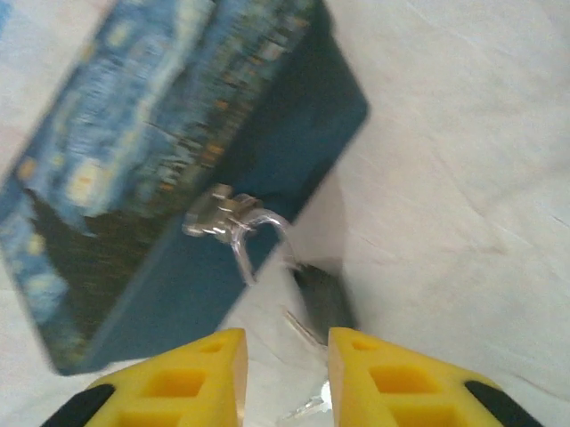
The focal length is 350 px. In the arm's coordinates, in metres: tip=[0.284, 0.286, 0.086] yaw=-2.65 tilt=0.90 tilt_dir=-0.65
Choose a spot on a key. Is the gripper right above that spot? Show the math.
Key: at (303, 409)
Spot straight below the gripper: (362, 341)
Offset right in the image ≈ -0.030 m
Offset up in the image ≈ -0.029 m
Image right, in the arm's axes = (cos(yaw), sin(yaw)) = (cos(-2.65), sin(-2.65)) = (-0.882, -0.472)
Image up, in the arm's axes = (-sin(yaw), cos(yaw)) = (0.472, -0.882)
Move = offset right × image right + offset up × image up = -0.030 × (-0.882, -0.472) + (-0.029) × (0.472, -0.882) = (0.013, 0.040) m
Goal = tip + move = (0.284, 0.286) + (0.013, 0.040) = (0.297, 0.326) m
Distance to move = √(0.013² + 0.040²) = 0.042 m
Lined up (within 0.02 m)? 0.042 ≥ 0.02, so no
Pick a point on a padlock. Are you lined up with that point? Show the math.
Padlock: at (326, 299)
Spot straight below the gripper: (362, 341)
Offset right in the image ≈ -0.013 m
Offset up in the image ≈ 0.018 m
Image right, in the arm's axes = (cos(yaw), sin(yaw)) = (cos(-2.65), sin(-2.65)) = (-0.882, -0.472)
Image up, in the arm's axes = (-sin(yaw), cos(yaw)) = (0.472, -0.882)
Move = offset right × image right + offset up × image up = -0.013 × (-0.882, -0.472) + 0.018 × (0.472, -0.882) = (0.020, -0.010) m
Goal = tip + move = (0.284, 0.286) + (0.020, -0.010) = (0.304, 0.276) m
Distance to move = √(0.020² + (-0.010)²) = 0.022 m
Lined up (within 0.02 m)? 0.022 ≥ 0.02, so no
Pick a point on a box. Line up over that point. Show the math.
Box: at (134, 177)
Spot straight below the gripper: (362, 341)
Offset right in the image ≈ -0.064 m
Offset up in the image ≈ 0.063 m
Image right, in the arm's axes = (cos(yaw), sin(yaw)) = (cos(-2.65), sin(-2.65)) = (-0.882, -0.472)
Image up, in the arm's axes = (-sin(yaw), cos(yaw)) = (0.472, -0.882)
Move = offset right × image right + offset up × image up = -0.064 × (-0.882, -0.472) + 0.063 × (0.472, -0.882) = (0.086, -0.025) m
Goal = tip + move = (0.284, 0.286) + (0.086, -0.025) = (0.370, 0.261) m
Distance to move = √(0.086² + (-0.025)²) = 0.090 m
Already lined up (within 0.02 m)? 0.090 ≥ 0.02, so no
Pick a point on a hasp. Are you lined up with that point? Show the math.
Hasp: at (211, 217)
Spot straight below the gripper: (362, 341)
Offset right in the image ≈ -0.037 m
Offset up in the image ≈ 0.046 m
Image right, in the arm's axes = (cos(yaw), sin(yaw)) = (cos(-2.65), sin(-2.65)) = (-0.882, -0.472)
Image up, in the arm's axes = (-sin(yaw), cos(yaw)) = (0.472, -0.882)
Move = offset right × image right + offset up × image up = -0.037 × (-0.882, -0.472) + 0.046 × (0.472, -0.882) = (0.054, -0.023) m
Goal = tip + move = (0.284, 0.286) + (0.054, -0.023) = (0.338, 0.263) m
Distance to move = √(0.054² + (-0.023)²) = 0.059 m
Lined up (within 0.02 m)? 0.059 ≥ 0.02, so no
